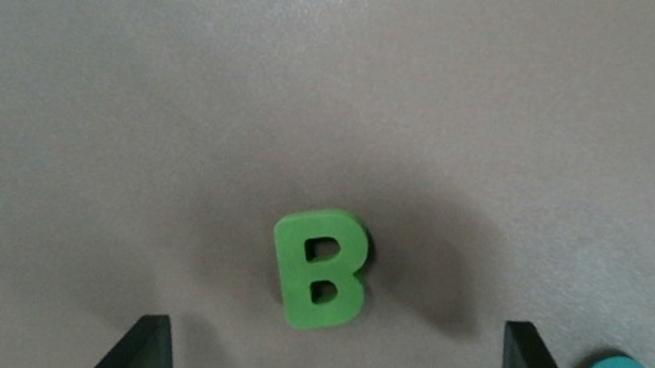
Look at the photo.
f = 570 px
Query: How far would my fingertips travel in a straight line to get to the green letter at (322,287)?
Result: approximately 0.8 inches
